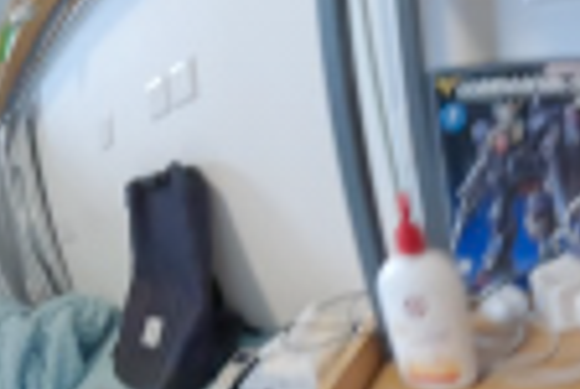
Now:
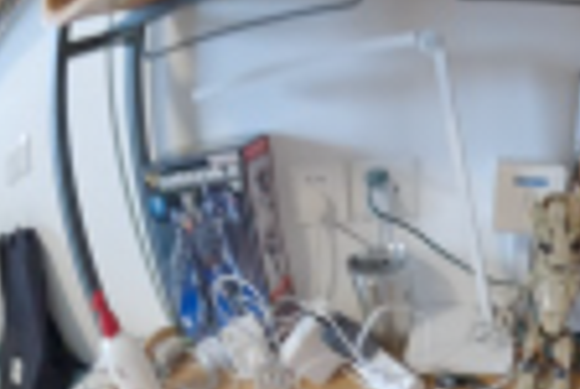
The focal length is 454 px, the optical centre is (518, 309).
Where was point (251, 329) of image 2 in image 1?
[574, 270]
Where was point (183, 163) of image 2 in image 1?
[498, 70]
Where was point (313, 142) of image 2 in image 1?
out of view
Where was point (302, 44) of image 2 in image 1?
out of view
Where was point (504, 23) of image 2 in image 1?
out of view
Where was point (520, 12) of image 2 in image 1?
out of view
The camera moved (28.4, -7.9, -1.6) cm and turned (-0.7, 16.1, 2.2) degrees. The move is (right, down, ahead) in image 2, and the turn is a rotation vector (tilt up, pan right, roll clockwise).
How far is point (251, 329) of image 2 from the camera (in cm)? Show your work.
Match in image 1: (574, 270)
Lens distortion: too large to triangulate
Depth ≈ 55.1 cm
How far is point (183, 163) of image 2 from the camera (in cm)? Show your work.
Match in image 1: (498, 70)
Lens distortion: too large to triangulate
Depth ≈ 44.5 cm
